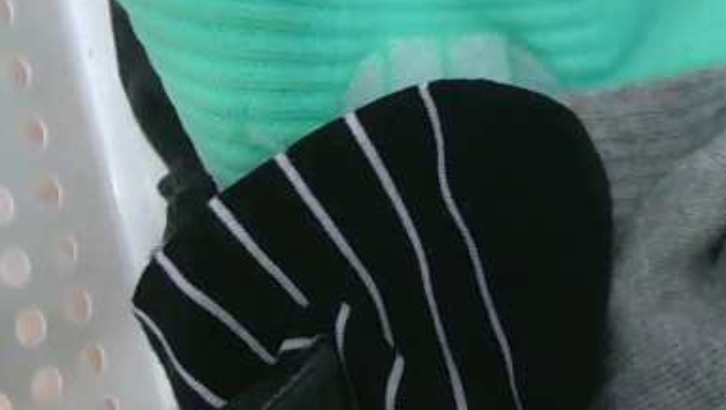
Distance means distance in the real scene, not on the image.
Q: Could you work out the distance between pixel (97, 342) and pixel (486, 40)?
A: Best guess: 134 mm.
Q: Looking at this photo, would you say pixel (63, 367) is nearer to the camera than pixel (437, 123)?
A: Nope
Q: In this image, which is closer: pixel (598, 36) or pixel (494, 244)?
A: That would be pixel (494, 244).
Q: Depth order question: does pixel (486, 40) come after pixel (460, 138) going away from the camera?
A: Yep
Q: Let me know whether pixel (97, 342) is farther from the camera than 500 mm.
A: Nope
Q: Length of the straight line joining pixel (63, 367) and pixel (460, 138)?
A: About 131 mm apart.
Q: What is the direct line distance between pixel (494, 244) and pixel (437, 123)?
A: About 23 mm, straight-line.
